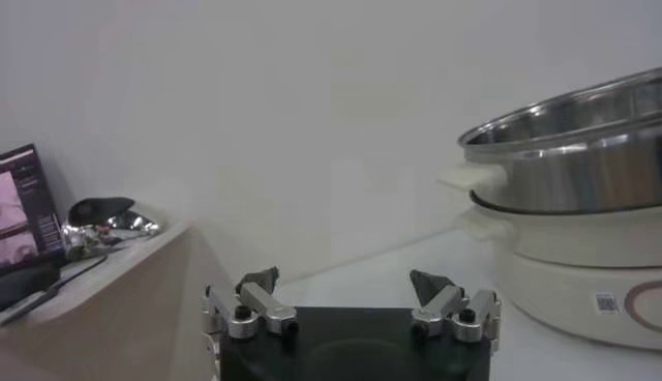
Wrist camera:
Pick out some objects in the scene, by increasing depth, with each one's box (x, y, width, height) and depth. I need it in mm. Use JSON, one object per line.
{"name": "shiny silver black object", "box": [458, 68, 204, 146], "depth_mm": 276}
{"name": "white electric cooker", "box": [441, 68, 221, 282], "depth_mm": 300}
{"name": "shiny silver black object", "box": [61, 210, 100, 51], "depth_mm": 673}

